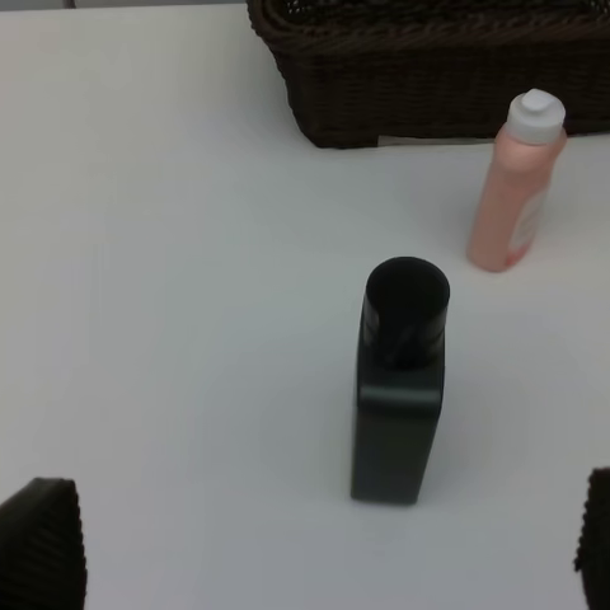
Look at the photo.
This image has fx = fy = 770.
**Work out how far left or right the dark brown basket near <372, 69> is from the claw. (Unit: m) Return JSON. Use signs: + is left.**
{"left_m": -0.037}

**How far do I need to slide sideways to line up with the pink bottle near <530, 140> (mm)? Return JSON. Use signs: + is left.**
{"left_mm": -107}

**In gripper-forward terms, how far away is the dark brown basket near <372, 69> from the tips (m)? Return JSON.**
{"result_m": 0.387}

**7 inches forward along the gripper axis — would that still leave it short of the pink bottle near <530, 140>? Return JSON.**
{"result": true}

